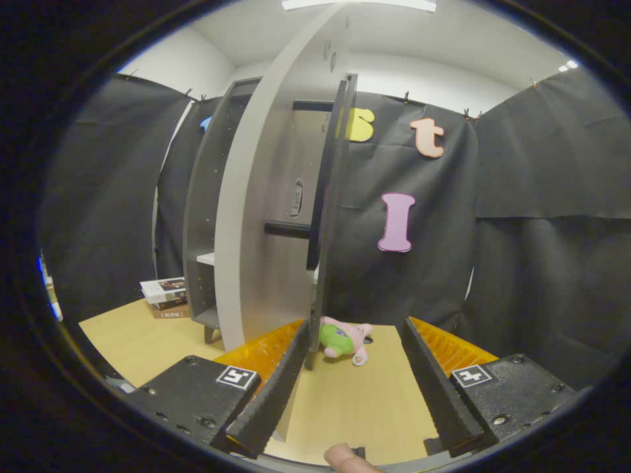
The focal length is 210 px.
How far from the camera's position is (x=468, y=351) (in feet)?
0.25

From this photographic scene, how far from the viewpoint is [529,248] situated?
44.9 cm

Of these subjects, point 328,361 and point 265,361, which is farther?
point 328,361

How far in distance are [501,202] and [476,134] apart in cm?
47.9

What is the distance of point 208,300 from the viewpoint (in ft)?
1.99

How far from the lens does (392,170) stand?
0.88 metres

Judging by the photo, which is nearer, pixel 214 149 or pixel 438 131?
pixel 214 149

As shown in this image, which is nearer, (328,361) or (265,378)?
(265,378)

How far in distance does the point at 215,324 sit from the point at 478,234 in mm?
1146

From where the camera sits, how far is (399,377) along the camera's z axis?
46.6cm

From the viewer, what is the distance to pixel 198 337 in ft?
1.91

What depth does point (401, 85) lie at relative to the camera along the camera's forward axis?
0.88 meters

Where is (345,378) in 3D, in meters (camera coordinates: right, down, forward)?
(0.065, 0.478, 0.479)

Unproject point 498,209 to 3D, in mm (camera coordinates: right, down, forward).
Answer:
(762, -139, 637)

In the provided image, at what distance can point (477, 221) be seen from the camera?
2.586ft

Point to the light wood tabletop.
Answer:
[139, 341]

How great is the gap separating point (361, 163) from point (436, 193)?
0.38 m

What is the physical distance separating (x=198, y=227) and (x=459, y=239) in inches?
40.39

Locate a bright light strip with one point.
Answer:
(359, 4)
